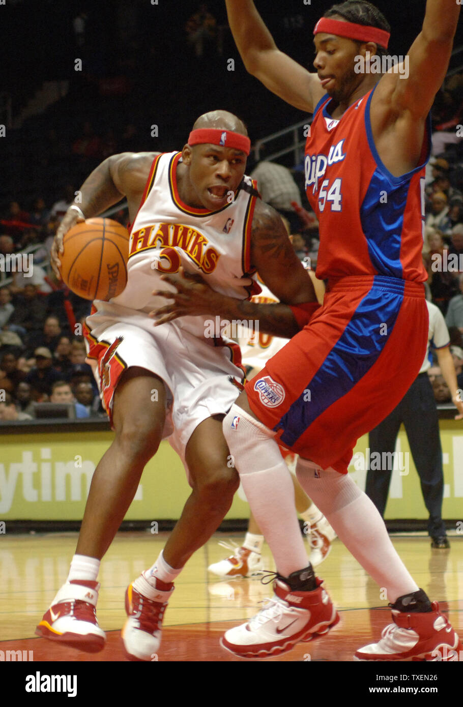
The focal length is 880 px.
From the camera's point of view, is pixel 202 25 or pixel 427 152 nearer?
pixel 427 152

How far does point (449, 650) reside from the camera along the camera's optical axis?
3.07m

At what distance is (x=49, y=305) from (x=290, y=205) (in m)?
3.59

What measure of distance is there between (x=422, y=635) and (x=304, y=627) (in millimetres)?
414

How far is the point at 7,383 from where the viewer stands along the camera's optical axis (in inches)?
415

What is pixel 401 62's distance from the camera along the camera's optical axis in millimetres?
2900

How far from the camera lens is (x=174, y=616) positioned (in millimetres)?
4270

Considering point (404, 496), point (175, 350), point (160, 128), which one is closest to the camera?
point (175, 350)

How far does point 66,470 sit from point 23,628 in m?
4.53

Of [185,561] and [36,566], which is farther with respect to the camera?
[36,566]

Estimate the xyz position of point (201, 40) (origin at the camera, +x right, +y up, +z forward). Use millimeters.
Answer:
(-523, 5492, 15414)

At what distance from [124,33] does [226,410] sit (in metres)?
14.1

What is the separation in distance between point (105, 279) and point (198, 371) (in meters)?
0.55

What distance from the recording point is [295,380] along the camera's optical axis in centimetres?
295

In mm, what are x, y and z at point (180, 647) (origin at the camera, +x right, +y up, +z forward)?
(-199, -1146, 3416)

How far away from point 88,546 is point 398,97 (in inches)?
72.7

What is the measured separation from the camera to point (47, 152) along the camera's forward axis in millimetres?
15031

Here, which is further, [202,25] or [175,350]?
[202,25]

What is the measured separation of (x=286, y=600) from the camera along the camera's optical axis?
10.0 feet

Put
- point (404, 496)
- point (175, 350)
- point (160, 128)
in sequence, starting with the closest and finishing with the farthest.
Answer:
point (175, 350) < point (404, 496) < point (160, 128)

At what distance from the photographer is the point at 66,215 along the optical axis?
12.0 feet

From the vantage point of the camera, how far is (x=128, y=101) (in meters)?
15.4

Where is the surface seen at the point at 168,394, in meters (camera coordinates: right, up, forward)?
(-0.26, -0.17, 3.56)
